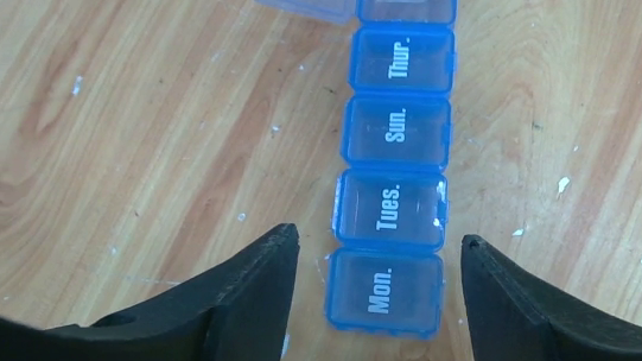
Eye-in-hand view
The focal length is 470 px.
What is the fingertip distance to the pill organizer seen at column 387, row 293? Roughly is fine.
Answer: 0.02 m
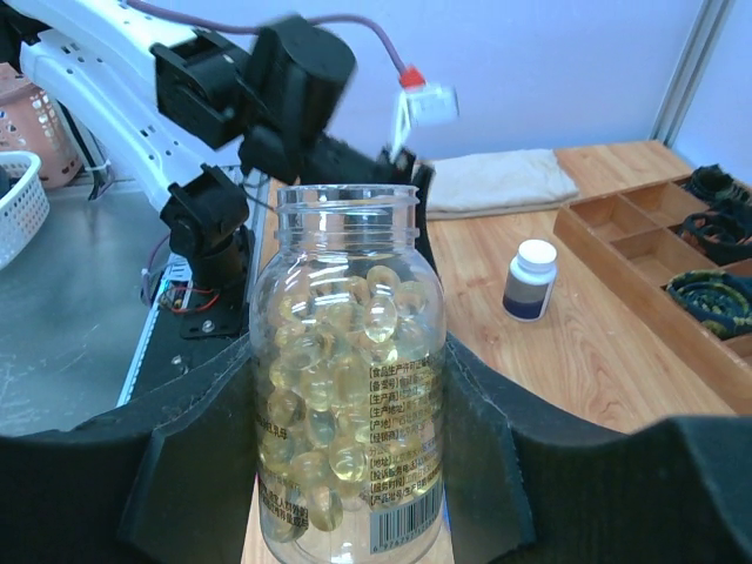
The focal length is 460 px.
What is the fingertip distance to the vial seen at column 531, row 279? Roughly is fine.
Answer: 0.38 m
